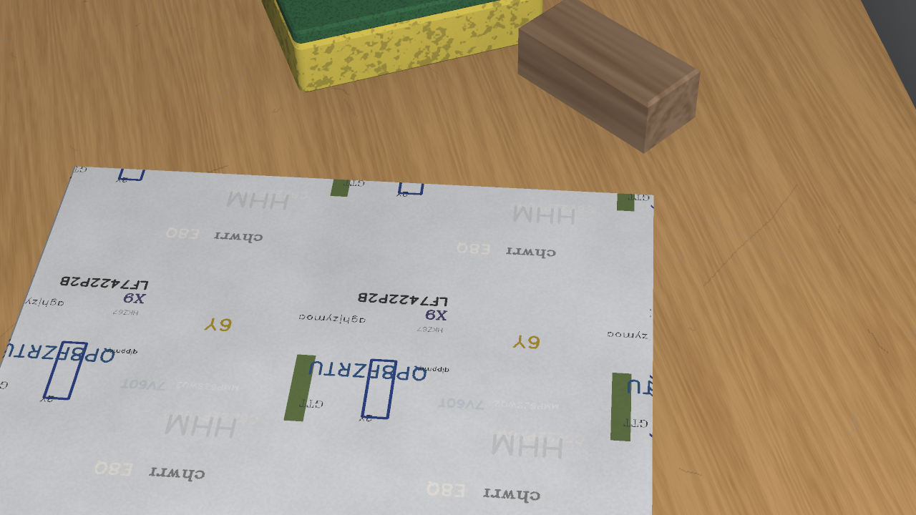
distance from the block at pixel <608, 74> to point <154, 149> is roughly 165 mm
Of the two, point <628, 403> and point <36, 243>, the farther is point <36, 243>.
Of the block at pixel <608, 74> and point <417, 224>, the one with the larger depth is the block at pixel <608, 74>.
The estimated distance from point <483, 374> to point <19, 485> is 119 mm.
The straight-line distance between point <36, 243> and point <628, 403> is 235 mm.
Weighing point <295, 167> against point <483, 374> for camera distance, the nearer is point <483, 374>.
